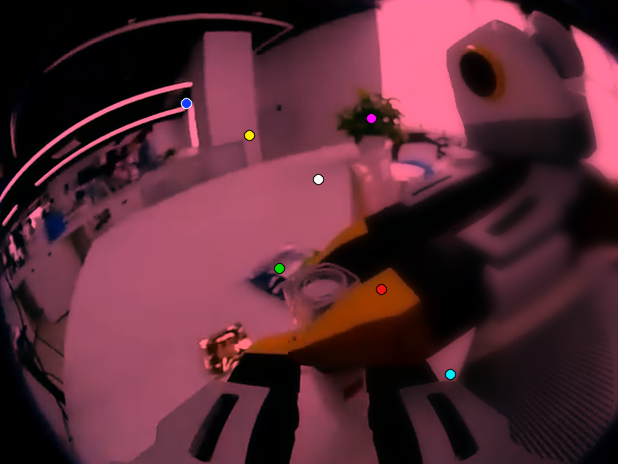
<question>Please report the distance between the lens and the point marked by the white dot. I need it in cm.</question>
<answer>approx. 75 cm</answer>
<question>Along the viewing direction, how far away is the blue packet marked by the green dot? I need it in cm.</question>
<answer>approx. 34 cm</answer>
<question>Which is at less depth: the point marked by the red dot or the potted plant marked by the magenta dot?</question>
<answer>the point marked by the red dot</answer>
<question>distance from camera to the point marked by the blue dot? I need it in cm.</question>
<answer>approx. 367 cm</answer>
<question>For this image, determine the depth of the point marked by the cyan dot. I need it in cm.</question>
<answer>approx. 14 cm</answer>
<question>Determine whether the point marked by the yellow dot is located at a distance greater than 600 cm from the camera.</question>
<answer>no</answer>
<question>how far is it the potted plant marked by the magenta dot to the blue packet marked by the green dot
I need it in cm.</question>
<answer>approx. 84 cm</answer>
